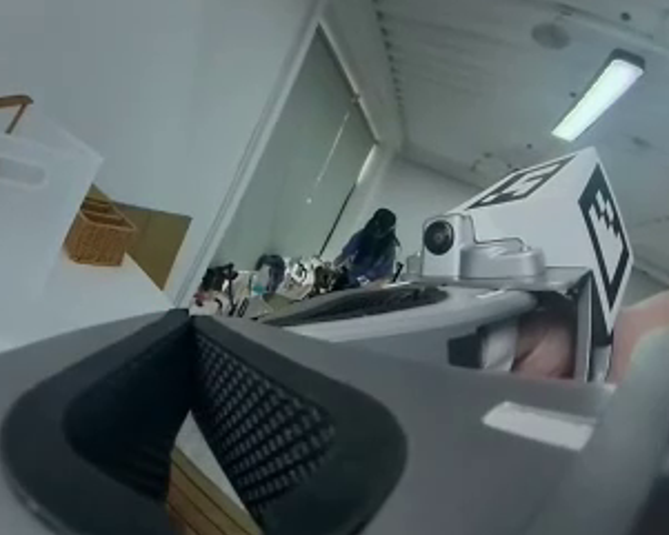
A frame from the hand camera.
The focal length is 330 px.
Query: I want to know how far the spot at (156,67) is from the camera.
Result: about 0.93 meters
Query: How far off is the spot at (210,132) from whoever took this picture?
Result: about 1.39 meters
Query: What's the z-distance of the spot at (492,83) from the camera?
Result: about 2.84 meters
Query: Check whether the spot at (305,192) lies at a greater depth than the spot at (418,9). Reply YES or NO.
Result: YES
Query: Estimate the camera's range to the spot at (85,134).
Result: about 0.81 meters
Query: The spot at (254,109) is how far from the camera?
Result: about 1.64 meters
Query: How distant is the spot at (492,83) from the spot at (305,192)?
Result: about 2.02 meters
